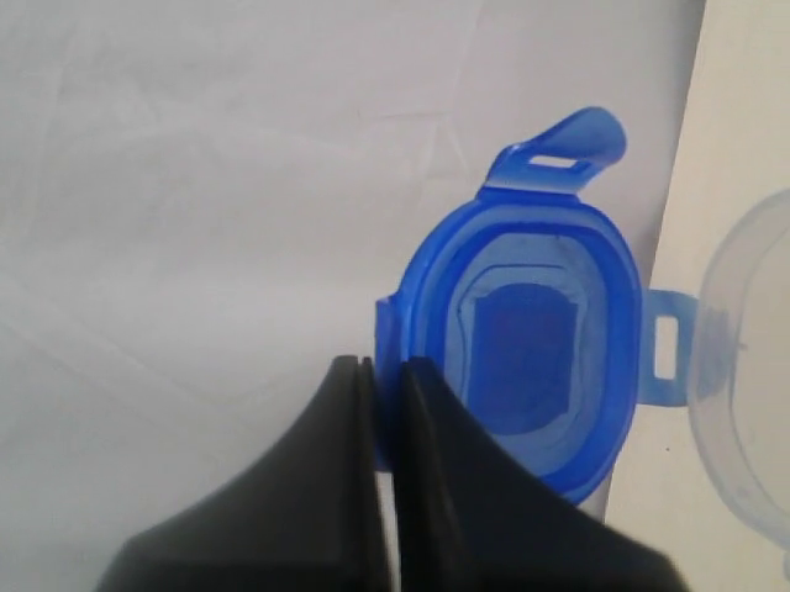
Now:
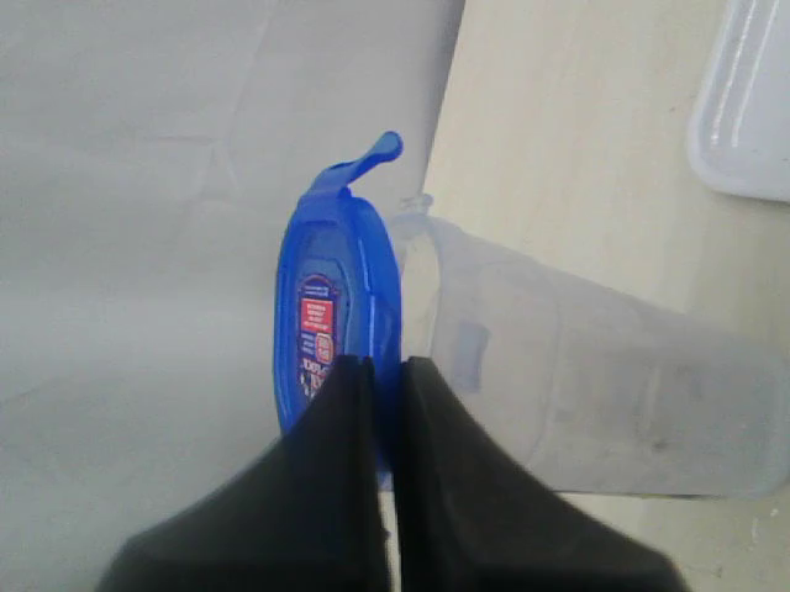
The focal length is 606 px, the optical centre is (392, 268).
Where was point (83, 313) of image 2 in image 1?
[318, 301]
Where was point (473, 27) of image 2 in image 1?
out of view
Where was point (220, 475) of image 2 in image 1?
hidden
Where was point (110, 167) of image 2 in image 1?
[340, 151]
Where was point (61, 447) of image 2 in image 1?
hidden
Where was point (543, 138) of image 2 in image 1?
out of view
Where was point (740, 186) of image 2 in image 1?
out of view
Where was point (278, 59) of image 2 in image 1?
[505, 19]
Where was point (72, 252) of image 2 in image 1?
[307, 239]
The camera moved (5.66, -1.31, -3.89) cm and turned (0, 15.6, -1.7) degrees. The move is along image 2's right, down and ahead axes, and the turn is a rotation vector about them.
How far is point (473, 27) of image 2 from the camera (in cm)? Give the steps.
In image 1: out of view, so can't triangulate
Estimated depth: about 51.6 cm
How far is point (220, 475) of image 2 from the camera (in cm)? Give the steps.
In image 1: hidden, so can't triangulate
Estimated depth: about 51.6 cm
